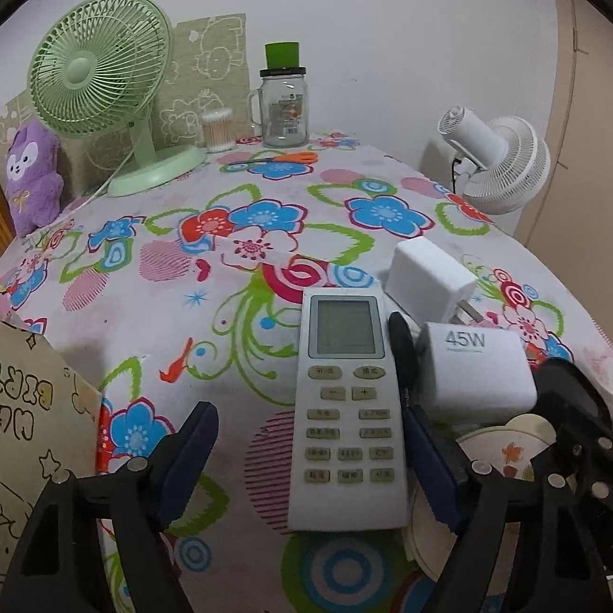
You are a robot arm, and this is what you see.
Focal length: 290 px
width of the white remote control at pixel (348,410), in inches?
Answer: 1.6 inches
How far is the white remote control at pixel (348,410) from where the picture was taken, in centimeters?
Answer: 10.8 centimeters
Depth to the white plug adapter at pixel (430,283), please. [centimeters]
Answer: 14.0 centimeters
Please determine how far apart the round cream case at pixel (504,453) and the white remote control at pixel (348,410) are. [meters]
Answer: 0.070 meters
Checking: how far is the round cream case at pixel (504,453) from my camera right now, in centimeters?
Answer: 9.0 centimeters
